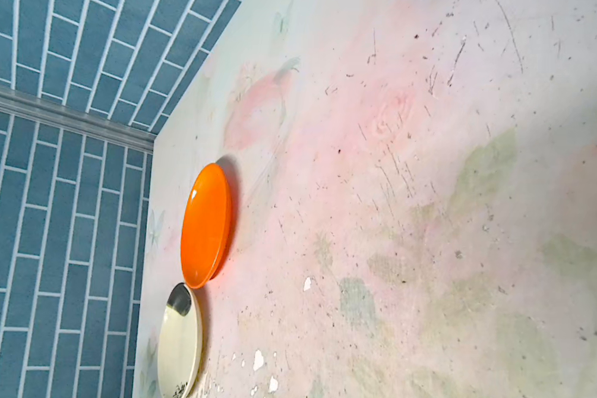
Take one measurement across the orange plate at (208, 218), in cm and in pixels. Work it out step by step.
True span: about 14.8 cm
Opposite edges: (195, 288), (218, 165)
Span in the image = sqrt((218 - 195)^2 + (288 - 165)^2) = 125 px
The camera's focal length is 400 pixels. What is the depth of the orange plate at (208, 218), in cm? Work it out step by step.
Distance from the camera = focal length * true span / span in the image = 400 * 14.8 / 125 = 47.4 cm
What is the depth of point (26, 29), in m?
0.630
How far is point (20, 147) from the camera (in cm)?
77.1
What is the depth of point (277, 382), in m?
0.357
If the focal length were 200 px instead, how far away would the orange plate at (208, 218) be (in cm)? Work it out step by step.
Distance from the camera = focal length * true span / span in the image = 200 * 14.8 / 125 = 23.7 cm
